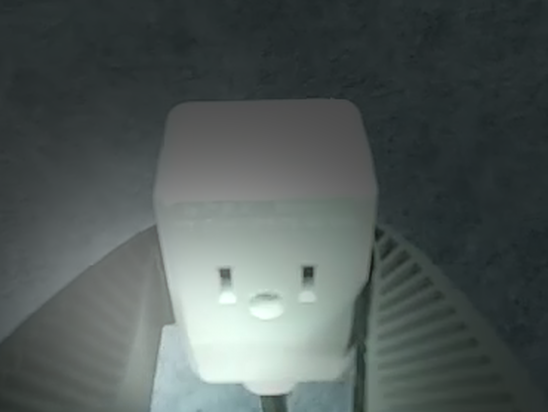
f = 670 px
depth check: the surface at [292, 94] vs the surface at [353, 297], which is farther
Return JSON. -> {"estimate": "surface at [292, 94]"}
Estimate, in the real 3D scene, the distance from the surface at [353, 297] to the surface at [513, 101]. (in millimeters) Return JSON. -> {"estimate_mm": 58}
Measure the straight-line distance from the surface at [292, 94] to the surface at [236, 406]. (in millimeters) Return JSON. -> {"estimate_mm": 77}
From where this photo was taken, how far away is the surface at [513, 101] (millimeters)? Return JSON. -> {"estimate_mm": 143}
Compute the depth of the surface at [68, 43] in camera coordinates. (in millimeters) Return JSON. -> {"estimate_mm": 130}
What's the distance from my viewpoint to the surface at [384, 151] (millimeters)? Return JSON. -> {"estimate_mm": 145}
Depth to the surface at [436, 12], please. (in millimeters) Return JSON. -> {"estimate_mm": 135}
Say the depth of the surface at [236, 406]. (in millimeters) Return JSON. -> {"estimate_mm": 166}
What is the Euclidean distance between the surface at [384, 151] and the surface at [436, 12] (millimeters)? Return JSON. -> {"estimate_mm": 31}
